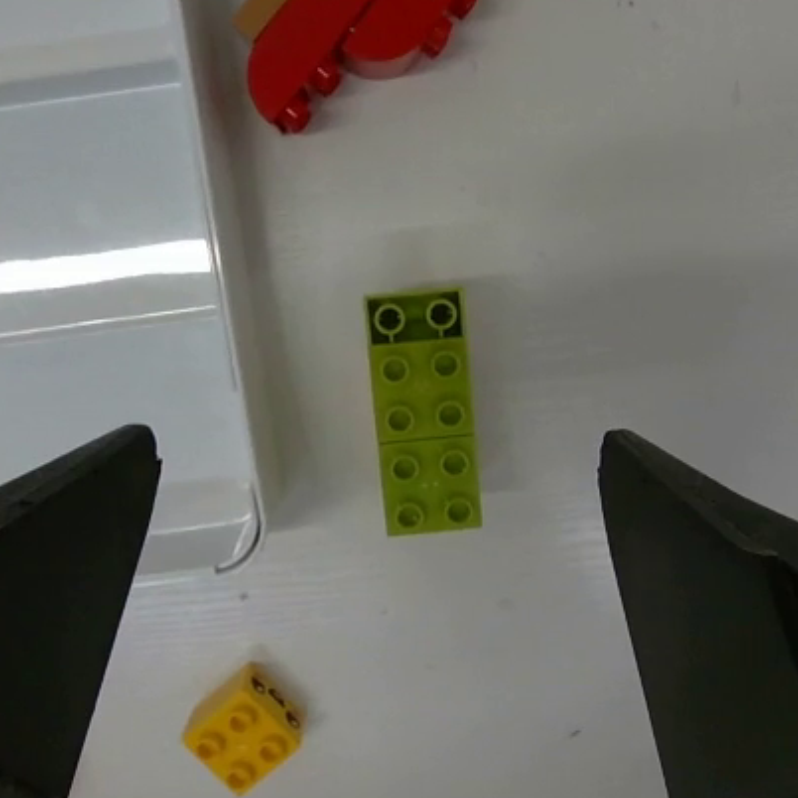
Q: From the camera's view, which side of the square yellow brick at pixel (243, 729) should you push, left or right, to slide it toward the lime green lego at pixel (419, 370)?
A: Left.
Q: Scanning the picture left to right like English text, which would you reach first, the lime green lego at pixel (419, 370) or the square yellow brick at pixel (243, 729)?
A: The square yellow brick.
